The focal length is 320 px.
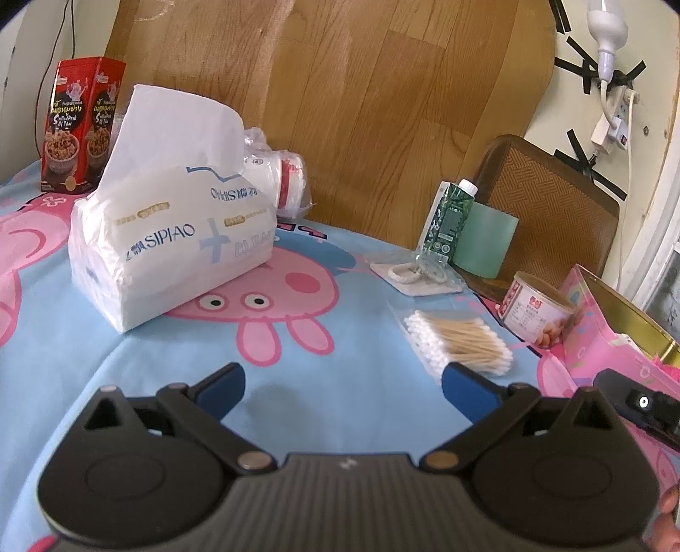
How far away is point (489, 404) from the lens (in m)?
0.101

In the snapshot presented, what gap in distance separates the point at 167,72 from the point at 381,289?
48.4 centimetres

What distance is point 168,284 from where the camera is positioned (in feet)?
0.549

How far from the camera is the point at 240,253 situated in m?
0.223

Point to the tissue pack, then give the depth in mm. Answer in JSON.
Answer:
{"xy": [169, 251], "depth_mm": 162}

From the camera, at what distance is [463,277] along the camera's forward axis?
0.408m

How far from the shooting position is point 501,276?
1.621 feet

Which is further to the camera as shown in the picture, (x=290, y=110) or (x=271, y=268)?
(x=290, y=110)

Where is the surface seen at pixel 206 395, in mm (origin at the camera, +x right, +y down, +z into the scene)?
(-48, 36, 97)

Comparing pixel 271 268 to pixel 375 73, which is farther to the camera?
pixel 375 73

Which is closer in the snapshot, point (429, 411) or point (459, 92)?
point (429, 411)

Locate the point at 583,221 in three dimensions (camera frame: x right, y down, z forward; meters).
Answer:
(0.433, -0.128, 0.454)

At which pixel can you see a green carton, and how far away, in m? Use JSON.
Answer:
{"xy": [446, 221], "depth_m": 0.418}

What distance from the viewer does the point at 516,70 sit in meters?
0.348

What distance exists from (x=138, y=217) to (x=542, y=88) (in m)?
0.553

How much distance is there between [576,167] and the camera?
432 millimetres

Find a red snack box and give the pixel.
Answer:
(80, 127)

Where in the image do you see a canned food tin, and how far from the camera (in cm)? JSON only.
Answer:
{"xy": [535, 314], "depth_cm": 29.1}

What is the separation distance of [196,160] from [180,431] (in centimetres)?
18.7

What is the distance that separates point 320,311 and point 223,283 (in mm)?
77

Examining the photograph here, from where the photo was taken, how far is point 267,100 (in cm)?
40.1

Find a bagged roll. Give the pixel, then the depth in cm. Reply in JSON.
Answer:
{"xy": [280, 178], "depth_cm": 34.8}
